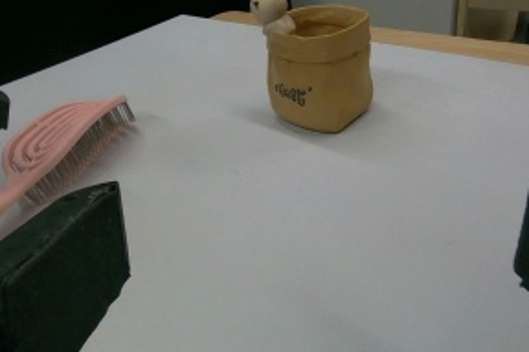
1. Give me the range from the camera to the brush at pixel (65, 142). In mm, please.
294 millimeters
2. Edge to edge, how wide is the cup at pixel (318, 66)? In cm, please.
7.4 centimeters
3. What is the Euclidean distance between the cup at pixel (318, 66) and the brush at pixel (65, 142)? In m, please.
0.193 meters
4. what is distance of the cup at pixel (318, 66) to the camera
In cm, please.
27.4 centimeters
